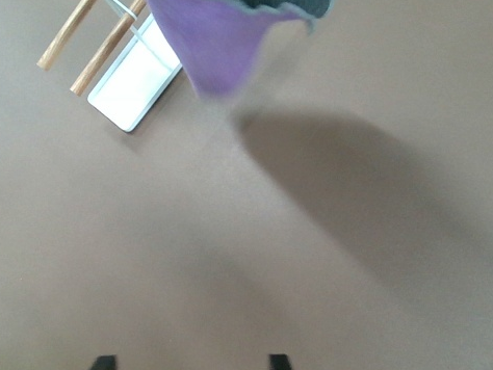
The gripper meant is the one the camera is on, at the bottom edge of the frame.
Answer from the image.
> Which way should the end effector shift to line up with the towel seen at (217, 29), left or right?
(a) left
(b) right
(b) right
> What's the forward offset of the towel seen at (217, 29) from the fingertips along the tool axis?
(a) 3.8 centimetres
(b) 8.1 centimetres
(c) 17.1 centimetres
(c) 17.1 centimetres
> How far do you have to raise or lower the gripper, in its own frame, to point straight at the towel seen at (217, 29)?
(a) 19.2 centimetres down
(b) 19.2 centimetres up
(b) 19.2 centimetres up
